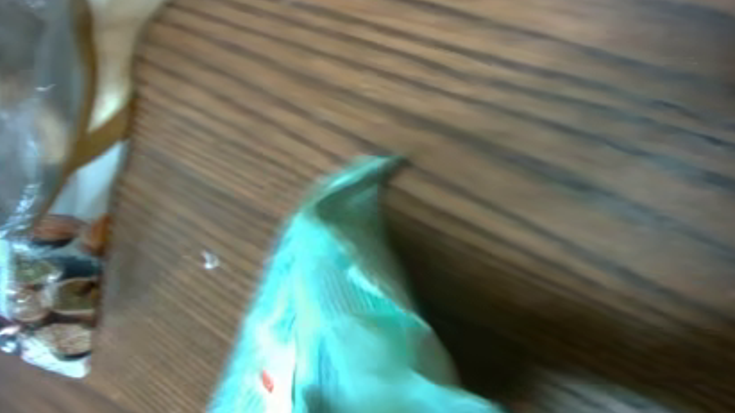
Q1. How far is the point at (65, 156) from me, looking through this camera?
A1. 168 mm

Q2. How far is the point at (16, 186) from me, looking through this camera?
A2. 171 mm

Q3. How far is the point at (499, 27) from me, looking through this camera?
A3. 104 mm

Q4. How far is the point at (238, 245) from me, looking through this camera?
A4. 153 mm

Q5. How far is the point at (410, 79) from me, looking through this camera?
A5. 116 mm

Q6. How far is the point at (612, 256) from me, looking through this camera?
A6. 99 mm

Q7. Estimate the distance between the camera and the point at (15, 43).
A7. 160 mm

